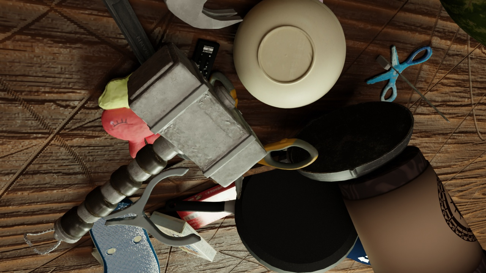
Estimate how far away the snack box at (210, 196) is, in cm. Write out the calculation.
Opposite edges: (180, 217), (236, 192)
Real span parallel to the image plane ≈ 12.4 cm
Span in the image = √((236 - 180)² + (217 - 192)²) = 61 px
Focal length ≈ 350 px
Depth = focal length × real span / span in the image = 350 × 12.4 / 61 = 71.1 cm
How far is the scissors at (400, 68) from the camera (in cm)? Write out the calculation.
Opposite edges: (427, 45), (381, 100)
Real span parallel to the image plane ≈ 13.2 cm
Span in the image = √((427 - 381)² + (100 - 45)²) = 72 px
Depth = focal length × real span / span in the image = 350 × 13.2 / 72 = 64.2 cm
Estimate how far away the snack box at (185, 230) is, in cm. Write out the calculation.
Opposite edges: (155, 211), (211, 261)
Real span parallel to the image plane ≈ 15.0 cm
Span in the image = √((211 - 155)² + (261 - 211)²) = 75 px
Depth = focal length × real span / span in the image = 350 × 15.0 / 75 = 70.0 cm
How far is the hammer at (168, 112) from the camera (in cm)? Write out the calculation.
Opposite edges: (39, 254), (226, 90)
Real span parallel to the image plane ≈ 31.9 cm
Span in the image = √((226 - 39)² + (254 - 90)²) = 249 px
Depth = focal length × real span / span in the image = 350 × 31.9 / 249 = 44.8 cm
